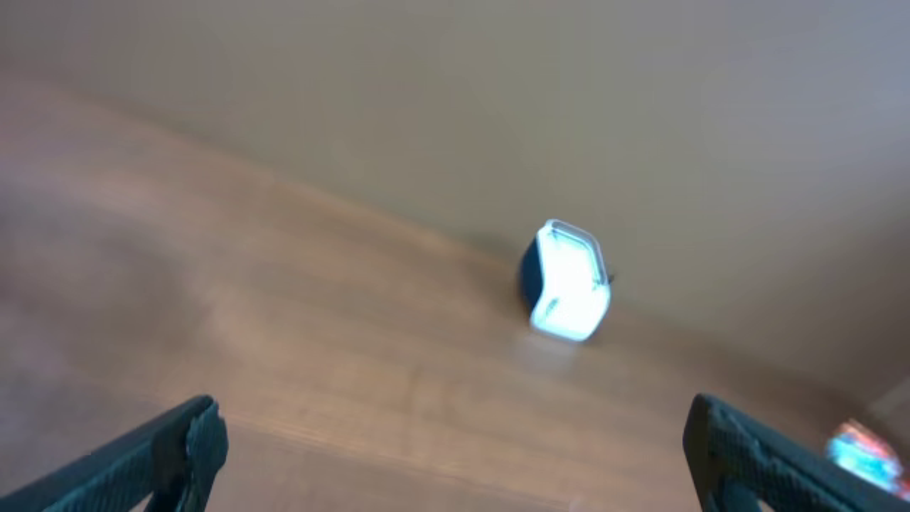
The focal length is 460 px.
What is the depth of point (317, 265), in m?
0.46
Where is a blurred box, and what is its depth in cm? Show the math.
Location: (569, 280)
Edge pixels: (519, 265), (611, 296)
Apparent size = sqrt((611 - 519)^2 + (296 - 265)^2) = 97 px
Physical size ≈ 12.0 cm
Depth = focal length * physical size / apparent size = 460 * 12.0 / 97 = 56.9 cm
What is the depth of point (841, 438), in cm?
67.9
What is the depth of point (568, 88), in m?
0.58
